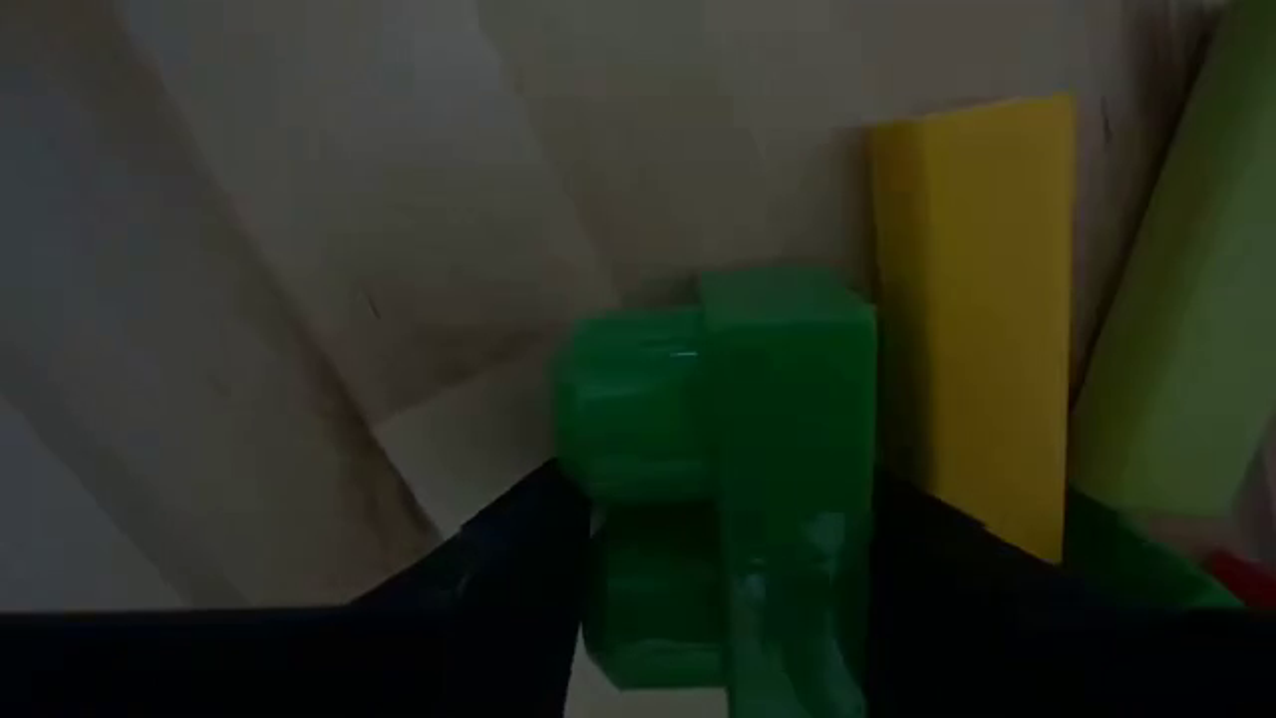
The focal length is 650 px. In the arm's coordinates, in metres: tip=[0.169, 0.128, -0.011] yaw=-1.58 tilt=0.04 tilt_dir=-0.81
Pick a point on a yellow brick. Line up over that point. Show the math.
Yellow brick: pixel (973, 318)
Where the gripper would land: (705, 472)
Error right in the image ~ 0.034 m
Error up in the image ~ 0.030 m
Image right, in the arm's axes = (cos(yaw), sin(yaw)) = (cos(-1.58), sin(-1.58)) = (-0.009, -1.000)
Image up, in the arm's axes = (-sin(yaw), cos(yaw)) = (1.000, -0.009)
Move = error right * image right + error up * image up = 0.034 * (-0.009, -1.000) + 0.030 * (1.000, -0.009) = (0.030, -0.034) m
New position = tip + move = (0.169, 0.128) + (0.030, -0.034) = (0.199, 0.094) m
Length of the move = sqrt(0.030**2 + (-0.034)**2) = 0.045 m
Lined up before the move (within 0.02 m)? 0.045 >= 0.02, so no
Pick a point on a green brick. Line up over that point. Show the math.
Green brick: pixel (728, 469)
Where the gripper would land: (705, 472)
Error right in the image ~ -0.001 m
Error up in the image ~ 0.015 m
Image right, in the arm's axes = (cos(yaw), sin(yaw)) = (cos(-1.58), sin(-1.58)) = (-0.009, -1.000)
Image up, in the arm's axes = (-sin(yaw), cos(yaw)) = (1.000, -0.009)
Move = error right * image right + error up * image up = -0.001 * (-0.009, -1.000) + 0.015 * (1.000, -0.009) = (0.015, 0.001) m
New position = tip + move = (0.169, 0.128) + (0.015, 0.001) = (0.184, 0.129) m
Length of the move = sqrt(0.015**2 + 0.001**2) = 0.015 m
Lined up before the move (within 0.02 m)? 0.015 < 0.02, so yes
